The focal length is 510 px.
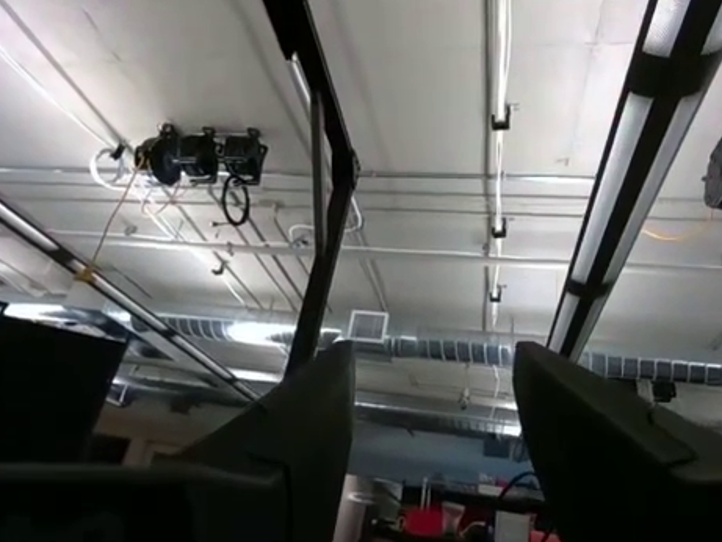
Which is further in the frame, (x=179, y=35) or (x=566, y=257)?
(x=566, y=257)

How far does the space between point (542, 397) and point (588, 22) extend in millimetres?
2169

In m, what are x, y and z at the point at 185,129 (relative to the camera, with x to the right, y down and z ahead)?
(-0.963, -0.781, 2.836)

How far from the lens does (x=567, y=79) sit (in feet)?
6.828

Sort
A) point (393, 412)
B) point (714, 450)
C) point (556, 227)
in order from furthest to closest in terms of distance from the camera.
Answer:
point (393, 412) > point (556, 227) > point (714, 450)

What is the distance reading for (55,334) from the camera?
6.804ft

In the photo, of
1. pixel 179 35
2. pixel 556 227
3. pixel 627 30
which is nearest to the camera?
pixel 627 30

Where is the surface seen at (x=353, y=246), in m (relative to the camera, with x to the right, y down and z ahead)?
(-0.050, -0.167, 3.513)

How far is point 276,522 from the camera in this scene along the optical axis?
5.5cm

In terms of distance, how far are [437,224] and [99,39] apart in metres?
2.016

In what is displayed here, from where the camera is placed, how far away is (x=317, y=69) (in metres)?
0.790

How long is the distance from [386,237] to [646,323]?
2.037 m

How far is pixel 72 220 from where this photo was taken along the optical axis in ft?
12.854

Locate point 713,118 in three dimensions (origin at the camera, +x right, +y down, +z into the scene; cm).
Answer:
(153.8, -66.7, 212.6)

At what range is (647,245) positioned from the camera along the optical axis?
2901mm

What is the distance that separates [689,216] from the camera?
104.28 inches

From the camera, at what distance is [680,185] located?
98.17 inches

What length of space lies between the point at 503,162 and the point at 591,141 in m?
0.428

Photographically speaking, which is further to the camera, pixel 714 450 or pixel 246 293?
pixel 246 293

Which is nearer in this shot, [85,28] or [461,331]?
[85,28]

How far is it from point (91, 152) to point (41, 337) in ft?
4.949

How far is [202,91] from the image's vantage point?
2.565 metres

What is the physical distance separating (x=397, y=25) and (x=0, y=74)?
2120mm
